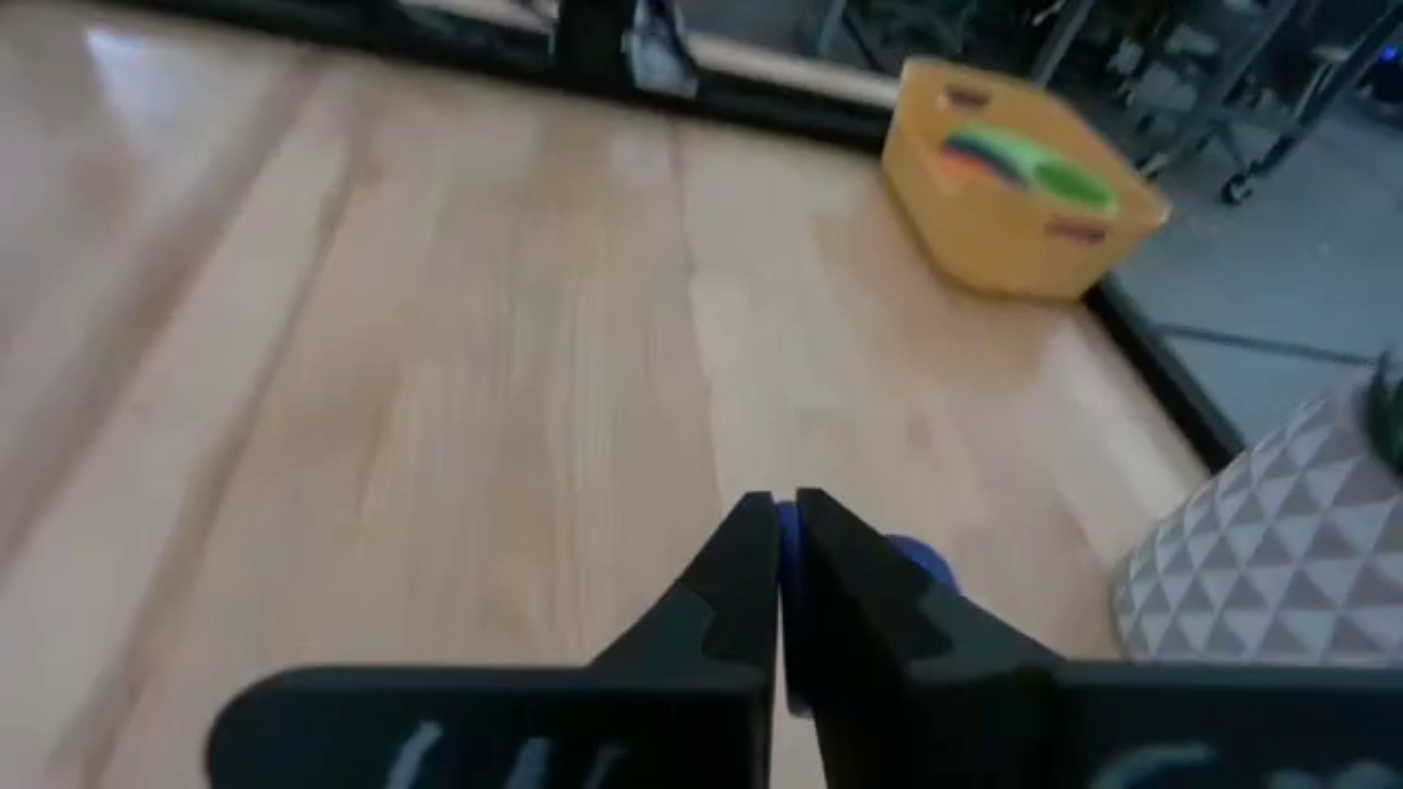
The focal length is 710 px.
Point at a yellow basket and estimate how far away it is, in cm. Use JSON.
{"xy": [1020, 242], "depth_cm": 44.5}
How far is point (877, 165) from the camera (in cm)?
58.4
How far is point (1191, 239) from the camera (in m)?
2.900
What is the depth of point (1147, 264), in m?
2.626
